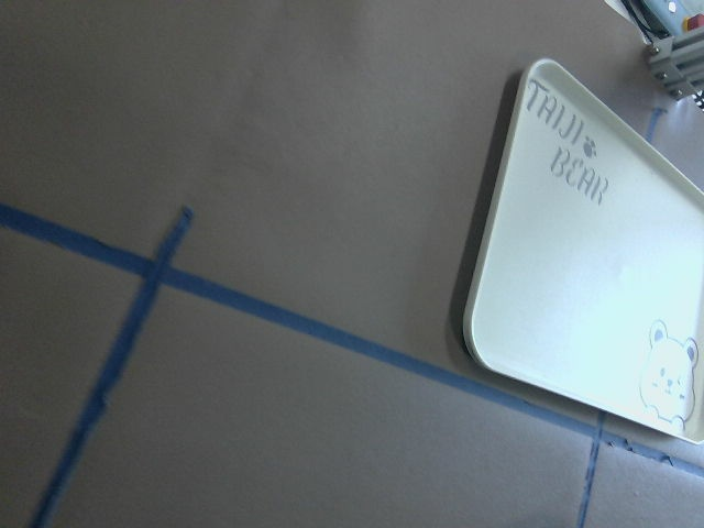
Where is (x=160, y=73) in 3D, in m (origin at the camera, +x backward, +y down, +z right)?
(-0.268, -0.102, -0.101)

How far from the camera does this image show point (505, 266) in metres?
0.398

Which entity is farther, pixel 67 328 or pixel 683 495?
pixel 683 495

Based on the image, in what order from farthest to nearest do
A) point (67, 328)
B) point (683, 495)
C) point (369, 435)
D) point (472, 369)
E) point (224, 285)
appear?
point (683, 495)
point (472, 369)
point (369, 435)
point (224, 285)
point (67, 328)

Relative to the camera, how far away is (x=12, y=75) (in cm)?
23.3

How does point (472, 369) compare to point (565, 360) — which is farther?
point (565, 360)

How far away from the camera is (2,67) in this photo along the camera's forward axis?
23.1 centimetres

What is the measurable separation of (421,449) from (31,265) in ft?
0.844

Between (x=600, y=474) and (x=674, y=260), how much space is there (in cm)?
24.2

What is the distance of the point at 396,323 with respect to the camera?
0.341 metres

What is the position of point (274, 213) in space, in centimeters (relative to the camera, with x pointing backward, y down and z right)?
(-29.9, -3.1, -4.6)

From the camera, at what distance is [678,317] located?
21.04 inches

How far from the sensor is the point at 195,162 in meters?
0.276

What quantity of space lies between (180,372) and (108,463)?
53mm

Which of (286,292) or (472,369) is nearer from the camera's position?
(286,292)

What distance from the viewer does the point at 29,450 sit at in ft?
0.755

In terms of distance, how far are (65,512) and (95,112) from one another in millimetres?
190

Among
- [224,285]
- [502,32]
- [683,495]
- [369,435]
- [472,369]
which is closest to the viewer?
[224,285]

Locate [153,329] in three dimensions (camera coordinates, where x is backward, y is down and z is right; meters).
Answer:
(-0.261, 0.032, -0.101)

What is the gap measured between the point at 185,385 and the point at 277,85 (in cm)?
17.9

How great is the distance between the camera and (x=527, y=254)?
413mm

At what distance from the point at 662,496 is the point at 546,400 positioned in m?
0.211

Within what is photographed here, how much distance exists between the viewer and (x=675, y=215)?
54.2cm
